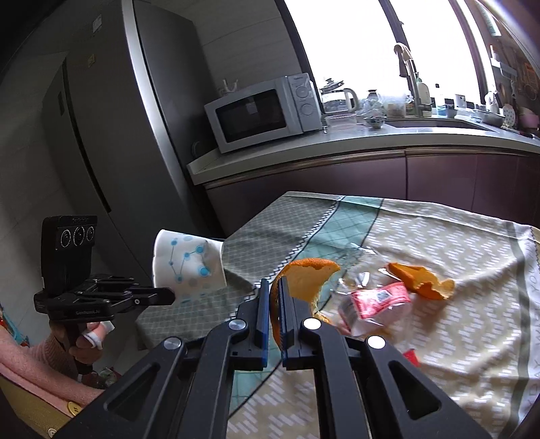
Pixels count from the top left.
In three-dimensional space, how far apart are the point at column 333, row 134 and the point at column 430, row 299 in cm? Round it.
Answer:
64 centimeters
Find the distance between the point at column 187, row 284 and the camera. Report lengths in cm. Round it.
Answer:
19 centimeters
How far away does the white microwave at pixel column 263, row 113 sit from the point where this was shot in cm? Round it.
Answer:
72 centimeters
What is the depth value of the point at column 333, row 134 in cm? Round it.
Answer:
65 centimeters
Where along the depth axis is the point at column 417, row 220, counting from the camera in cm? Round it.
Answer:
29 centimeters
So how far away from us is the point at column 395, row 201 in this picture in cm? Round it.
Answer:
34 centimeters
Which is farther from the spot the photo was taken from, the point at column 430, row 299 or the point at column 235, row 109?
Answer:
the point at column 235, row 109
